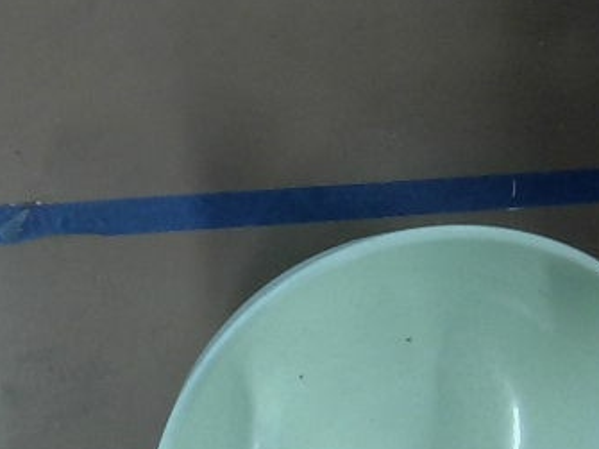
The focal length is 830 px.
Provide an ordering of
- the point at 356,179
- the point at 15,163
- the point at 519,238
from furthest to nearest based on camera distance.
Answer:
the point at 356,179 → the point at 15,163 → the point at 519,238

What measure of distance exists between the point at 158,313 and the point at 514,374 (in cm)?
10.1

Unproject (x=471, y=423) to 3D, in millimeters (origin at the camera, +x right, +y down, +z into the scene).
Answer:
(49, 57, 246)

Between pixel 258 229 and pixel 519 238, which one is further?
pixel 258 229

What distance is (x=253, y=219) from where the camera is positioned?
23.0 centimetres

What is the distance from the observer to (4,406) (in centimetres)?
22.3

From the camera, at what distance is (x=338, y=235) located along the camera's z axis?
0.236m

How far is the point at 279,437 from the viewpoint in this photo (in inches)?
9.33

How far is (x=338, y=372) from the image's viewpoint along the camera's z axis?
0.237 metres

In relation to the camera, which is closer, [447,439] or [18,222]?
[18,222]

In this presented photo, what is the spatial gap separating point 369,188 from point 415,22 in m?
0.047

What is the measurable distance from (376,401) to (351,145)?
0.073m

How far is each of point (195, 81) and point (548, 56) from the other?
3.89 inches

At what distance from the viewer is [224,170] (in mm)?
227

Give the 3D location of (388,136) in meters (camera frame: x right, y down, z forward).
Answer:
(0.024, -0.024, 0.235)

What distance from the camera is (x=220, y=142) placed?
0.226 m

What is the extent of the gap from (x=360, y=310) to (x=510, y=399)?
51 mm

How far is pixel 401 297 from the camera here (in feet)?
0.769

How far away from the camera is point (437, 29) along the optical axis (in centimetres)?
23.4

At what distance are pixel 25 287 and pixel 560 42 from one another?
6.41 inches

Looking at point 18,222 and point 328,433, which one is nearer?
point 18,222

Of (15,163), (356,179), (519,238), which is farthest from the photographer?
(356,179)

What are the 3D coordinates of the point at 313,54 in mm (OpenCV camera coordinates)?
(4, -46, 227)
